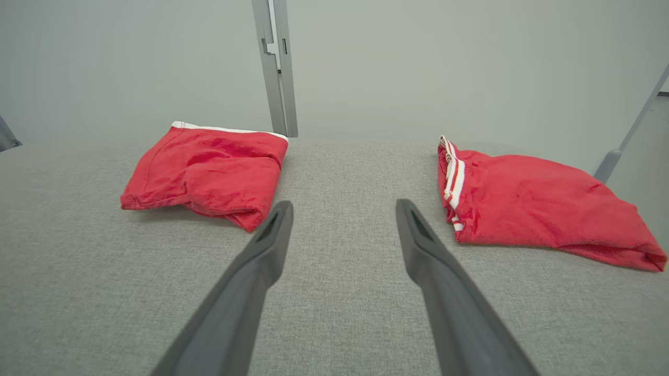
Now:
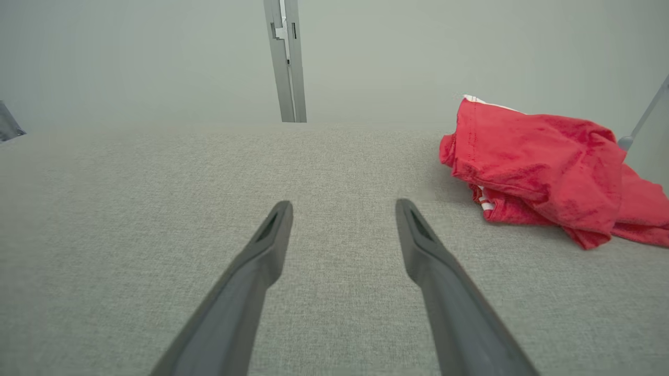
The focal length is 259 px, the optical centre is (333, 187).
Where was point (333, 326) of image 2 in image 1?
[295, 351]
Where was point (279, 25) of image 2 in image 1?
[270, 40]
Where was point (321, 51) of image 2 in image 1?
[311, 66]
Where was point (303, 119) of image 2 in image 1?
[294, 133]
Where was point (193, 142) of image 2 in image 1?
hidden
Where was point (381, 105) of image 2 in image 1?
[371, 118]
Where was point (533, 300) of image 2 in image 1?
hidden
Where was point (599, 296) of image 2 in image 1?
[564, 322]
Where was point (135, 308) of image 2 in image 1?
[104, 330]
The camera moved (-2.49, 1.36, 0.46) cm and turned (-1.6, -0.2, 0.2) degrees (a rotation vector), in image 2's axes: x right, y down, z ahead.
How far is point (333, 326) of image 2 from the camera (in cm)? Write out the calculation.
In image 1: (295, 351)
Lens distortion: small
Without the rotation = (295, 351) rotated by (1.6, 0.2, -0.2) degrees = (297, 341)
Shift in x = 297 − 333 = -36 px
Pixels from centre = 297 − 333 = -36 px
Depth = (focal length × move right − pixels from centre × move ahead) / shift = (259 × (-2.49) − (-36) × 0.46) / (-36) = (-644.91 − (-16.56)) / (-36) = -628.35 / (-36) = 17.5 cm
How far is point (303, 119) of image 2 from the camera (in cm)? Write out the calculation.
In image 1: (294, 133)
Lens distortion: small
Without the rotation = (294, 133) rotated by (1.6, 0.2, -0.2) degrees = (294, 126)
Shift in x = 294 − 303 = -9 px, too small to triangulate
Estimated depth ≈ 77.1 cm
